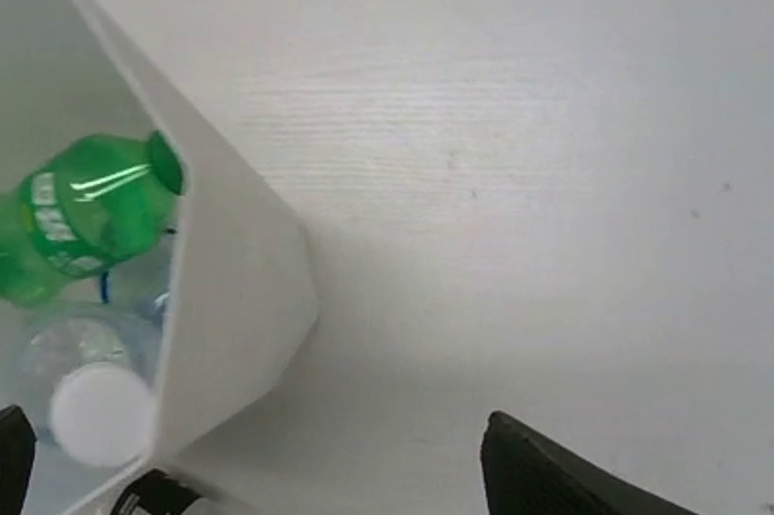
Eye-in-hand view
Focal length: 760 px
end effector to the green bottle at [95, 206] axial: 187 millimeters
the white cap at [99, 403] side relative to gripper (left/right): left
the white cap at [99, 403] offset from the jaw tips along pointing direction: 46 millimeters
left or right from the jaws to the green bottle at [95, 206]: left
